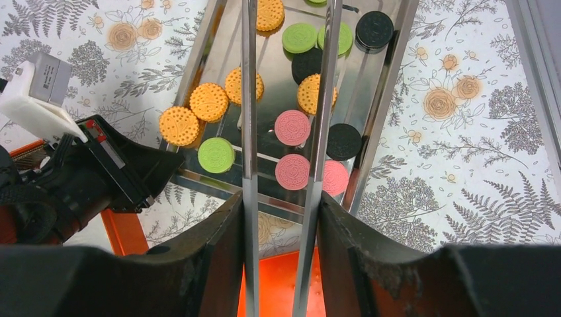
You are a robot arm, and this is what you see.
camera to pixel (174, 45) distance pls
approx. 382 mm
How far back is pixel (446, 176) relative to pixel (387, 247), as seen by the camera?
approx. 276 mm
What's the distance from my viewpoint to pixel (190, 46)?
approx. 381 mm
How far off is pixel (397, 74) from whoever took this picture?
approx. 362 mm
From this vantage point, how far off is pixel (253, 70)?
approx. 127 mm
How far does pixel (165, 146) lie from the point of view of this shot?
approx. 371 mm
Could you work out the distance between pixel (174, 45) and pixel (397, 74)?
approx. 296 mm
